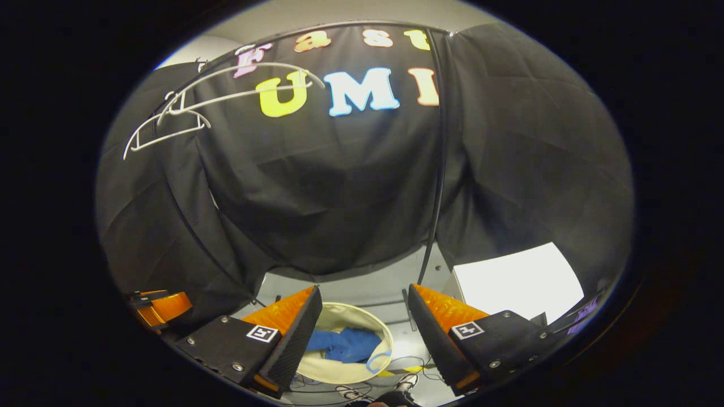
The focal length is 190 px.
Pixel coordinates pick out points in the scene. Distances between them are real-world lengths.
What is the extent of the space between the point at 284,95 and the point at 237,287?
1600 mm

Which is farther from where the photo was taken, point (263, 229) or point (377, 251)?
point (377, 251)

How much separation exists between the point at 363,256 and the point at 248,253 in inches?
36.57

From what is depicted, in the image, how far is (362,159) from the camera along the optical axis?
1014 millimetres

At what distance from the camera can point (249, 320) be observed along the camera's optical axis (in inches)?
3.01

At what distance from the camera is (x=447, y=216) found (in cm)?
135.9

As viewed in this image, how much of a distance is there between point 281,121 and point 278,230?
0.820m

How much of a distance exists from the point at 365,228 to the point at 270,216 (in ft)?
2.172

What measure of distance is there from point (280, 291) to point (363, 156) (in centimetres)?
135.3

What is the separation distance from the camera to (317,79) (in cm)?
77.8

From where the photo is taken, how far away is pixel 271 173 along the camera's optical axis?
0.972 meters

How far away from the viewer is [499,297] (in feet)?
1.235

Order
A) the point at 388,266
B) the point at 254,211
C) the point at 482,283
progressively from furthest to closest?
the point at 388,266 > the point at 254,211 > the point at 482,283

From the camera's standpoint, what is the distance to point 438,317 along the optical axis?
89 mm

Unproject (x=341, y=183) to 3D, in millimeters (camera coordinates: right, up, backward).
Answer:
(-132, 165, -1065)

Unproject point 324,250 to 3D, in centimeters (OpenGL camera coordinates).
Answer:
(-29.2, -36.7, -132.3)

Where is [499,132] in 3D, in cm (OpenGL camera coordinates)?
(72.3, 45.5, -68.3)

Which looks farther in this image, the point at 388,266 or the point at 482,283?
the point at 388,266

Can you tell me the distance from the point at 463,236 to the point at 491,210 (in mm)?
359

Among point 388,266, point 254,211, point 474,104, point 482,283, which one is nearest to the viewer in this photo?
point 482,283

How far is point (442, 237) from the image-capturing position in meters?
1.431

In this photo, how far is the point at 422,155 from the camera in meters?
1.071

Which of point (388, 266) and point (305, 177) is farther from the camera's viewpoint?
point (388, 266)
